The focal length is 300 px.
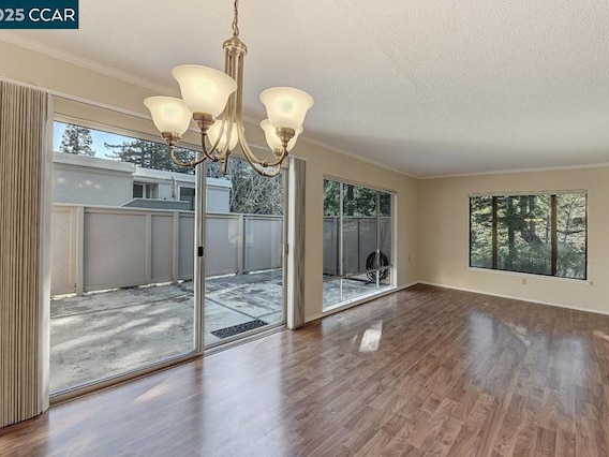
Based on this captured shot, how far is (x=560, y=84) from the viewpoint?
2268 millimetres

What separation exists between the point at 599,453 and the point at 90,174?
396 cm

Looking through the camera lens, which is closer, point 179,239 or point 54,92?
point 54,92

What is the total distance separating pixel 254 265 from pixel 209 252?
0.72 m

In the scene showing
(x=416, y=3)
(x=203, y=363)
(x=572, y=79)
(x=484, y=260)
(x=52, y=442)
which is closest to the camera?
(x=416, y=3)

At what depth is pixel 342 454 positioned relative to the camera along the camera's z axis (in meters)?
1.75

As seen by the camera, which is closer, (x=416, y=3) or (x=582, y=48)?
(x=416, y=3)

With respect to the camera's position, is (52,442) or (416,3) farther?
(52,442)

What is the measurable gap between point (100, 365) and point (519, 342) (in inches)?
173

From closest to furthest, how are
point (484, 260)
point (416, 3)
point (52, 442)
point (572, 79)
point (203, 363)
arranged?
point (416, 3) < point (52, 442) < point (572, 79) < point (203, 363) < point (484, 260)

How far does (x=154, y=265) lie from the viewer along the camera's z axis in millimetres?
2797

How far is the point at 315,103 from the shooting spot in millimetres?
2783

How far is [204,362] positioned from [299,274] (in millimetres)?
1531

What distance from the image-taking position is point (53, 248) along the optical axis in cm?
222

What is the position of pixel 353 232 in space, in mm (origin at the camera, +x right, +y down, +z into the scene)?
(855, 66, 5168)

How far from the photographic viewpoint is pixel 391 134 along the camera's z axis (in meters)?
3.69

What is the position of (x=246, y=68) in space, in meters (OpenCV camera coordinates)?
(-0.43, -1.19, 2.19)

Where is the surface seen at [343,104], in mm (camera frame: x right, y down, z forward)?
(372, -1172, 2799)

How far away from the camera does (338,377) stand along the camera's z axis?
8.68ft

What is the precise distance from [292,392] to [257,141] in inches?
101

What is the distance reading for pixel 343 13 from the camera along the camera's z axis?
1580 millimetres

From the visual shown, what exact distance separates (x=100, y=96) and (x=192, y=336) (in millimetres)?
2310

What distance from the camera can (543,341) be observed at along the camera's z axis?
3514mm
